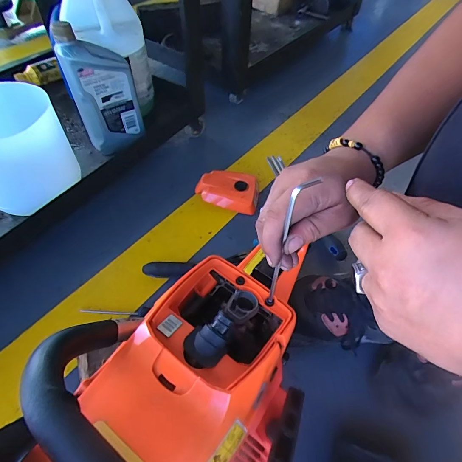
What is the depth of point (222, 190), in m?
0.657
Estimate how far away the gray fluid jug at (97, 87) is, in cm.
57.9
